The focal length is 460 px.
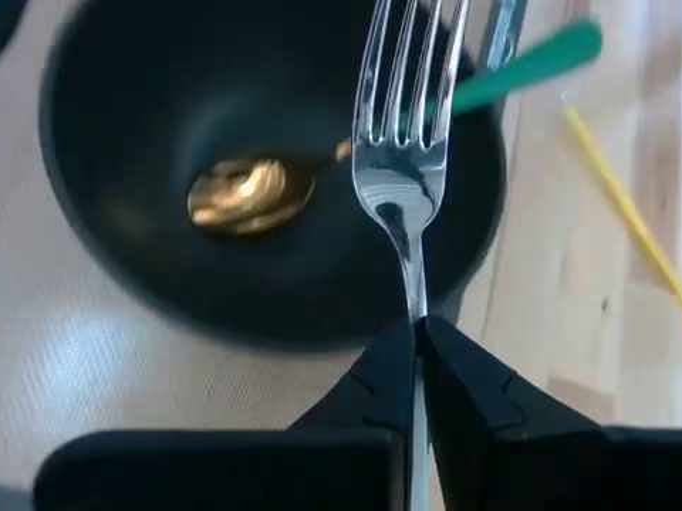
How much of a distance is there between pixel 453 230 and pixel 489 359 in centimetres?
10.1

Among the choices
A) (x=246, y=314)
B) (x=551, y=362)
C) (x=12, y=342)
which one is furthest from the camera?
(x=551, y=362)

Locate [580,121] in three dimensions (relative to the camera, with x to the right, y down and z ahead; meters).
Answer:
(0.159, -0.089, 0.293)

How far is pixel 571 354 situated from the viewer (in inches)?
9.80

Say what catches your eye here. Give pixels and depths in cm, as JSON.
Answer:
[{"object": "silver fork", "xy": [399, 173], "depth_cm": 12.0}, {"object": "gold spoon", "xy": [243, 193], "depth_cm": 19.5}, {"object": "bowl", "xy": [274, 256], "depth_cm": 20.5}]

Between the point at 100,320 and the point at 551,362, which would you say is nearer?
the point at 100,320

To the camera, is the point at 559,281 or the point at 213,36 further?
the point at 559,281

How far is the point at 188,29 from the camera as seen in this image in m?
0.181

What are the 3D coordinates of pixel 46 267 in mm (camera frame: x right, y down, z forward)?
(-119, 5, 194)

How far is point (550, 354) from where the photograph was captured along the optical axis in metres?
0.245

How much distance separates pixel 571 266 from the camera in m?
0.263

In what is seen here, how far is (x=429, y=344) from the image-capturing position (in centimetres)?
8.8

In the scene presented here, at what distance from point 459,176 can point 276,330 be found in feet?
0.307

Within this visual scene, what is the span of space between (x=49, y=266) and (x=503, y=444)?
0.650 feet

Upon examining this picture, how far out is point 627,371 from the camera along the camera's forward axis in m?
0.256

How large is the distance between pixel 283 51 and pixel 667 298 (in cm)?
27.2

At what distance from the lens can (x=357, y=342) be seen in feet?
0.482

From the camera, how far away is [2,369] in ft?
0.598
